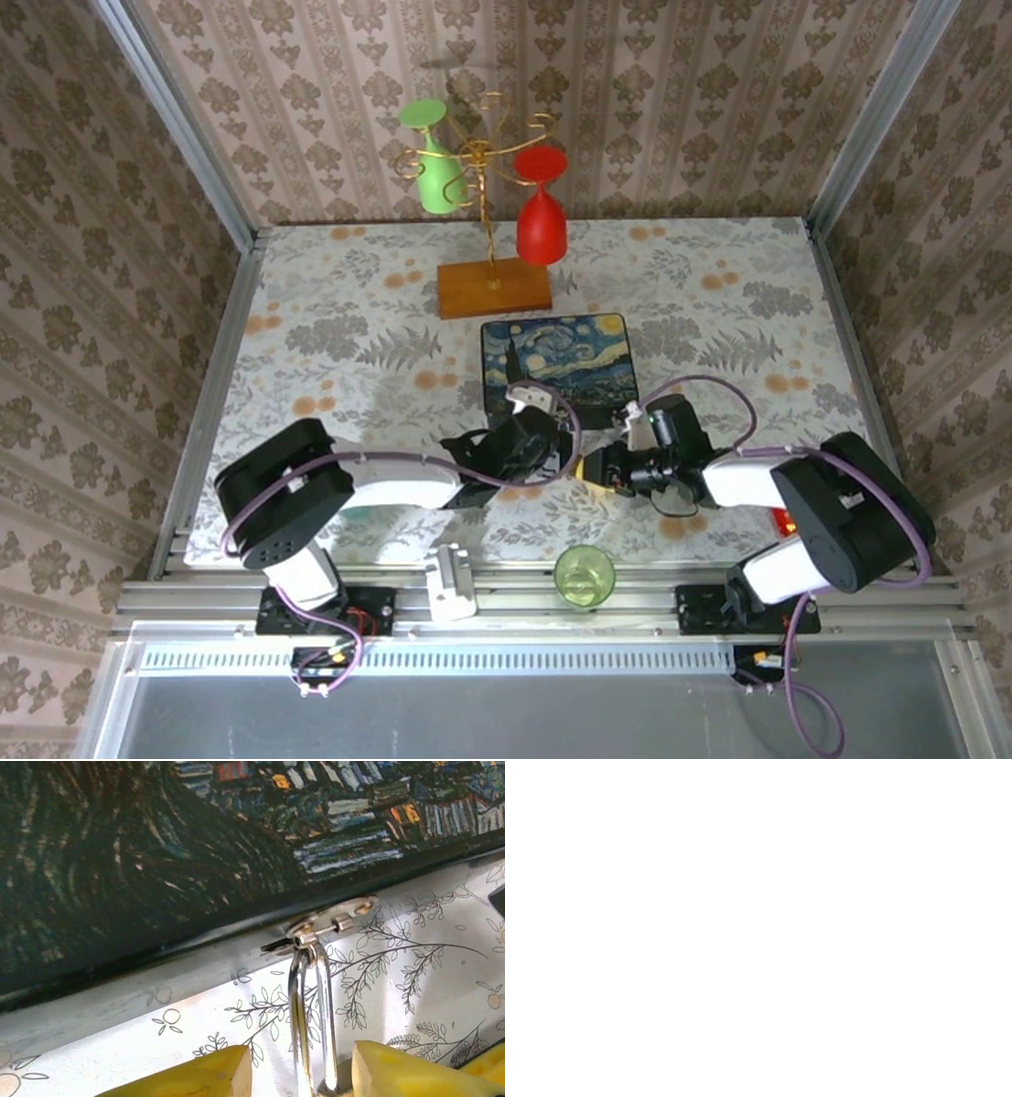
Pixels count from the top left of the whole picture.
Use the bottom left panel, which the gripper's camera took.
Question: Which way should you move, and how far in each direction, so you point directly at the hasp at <334, 916>?
Answer: Right 1 centimeter, up 4 centimeters.

